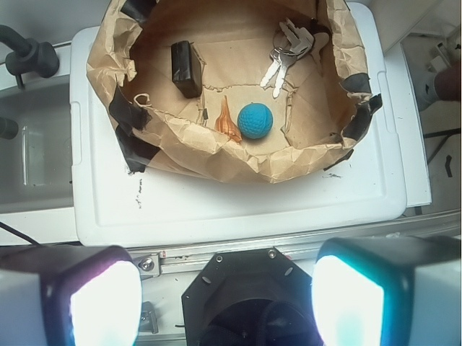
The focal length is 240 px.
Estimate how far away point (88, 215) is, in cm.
28.9
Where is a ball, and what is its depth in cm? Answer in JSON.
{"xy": [255, 121], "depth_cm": 26.9}
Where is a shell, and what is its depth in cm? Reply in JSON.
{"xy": [227, 121], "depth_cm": 28.0}
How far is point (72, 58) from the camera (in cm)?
30.5
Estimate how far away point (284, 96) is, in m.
0.299
